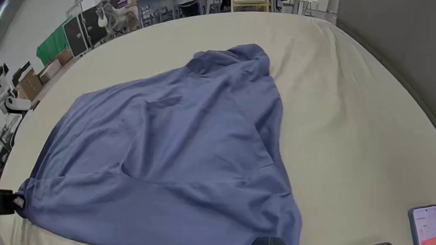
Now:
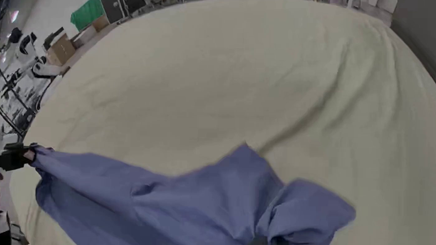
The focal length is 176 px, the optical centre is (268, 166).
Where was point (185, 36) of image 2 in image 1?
[151, 54]
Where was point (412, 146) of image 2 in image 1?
[358, 105]
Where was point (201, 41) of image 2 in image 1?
[165, 56]
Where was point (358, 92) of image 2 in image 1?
[301, 73]
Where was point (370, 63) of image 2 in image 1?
[312, 53]
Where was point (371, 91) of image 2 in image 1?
[313, 72]
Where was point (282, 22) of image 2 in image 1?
[234, 33]
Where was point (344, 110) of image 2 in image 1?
[290, 87]
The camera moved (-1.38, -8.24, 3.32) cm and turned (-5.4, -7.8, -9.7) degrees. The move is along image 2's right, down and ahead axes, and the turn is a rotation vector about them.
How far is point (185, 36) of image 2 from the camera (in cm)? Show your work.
Match in image 1: (151, 54)
Lens distortion: too large to triangulate
Depth by eye ≈ 42.3 cm
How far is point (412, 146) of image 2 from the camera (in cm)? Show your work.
Match in image 1: (358, 105)
Lens distortion: too large to triangulate
Depth by eye ≈ 25.3 cm
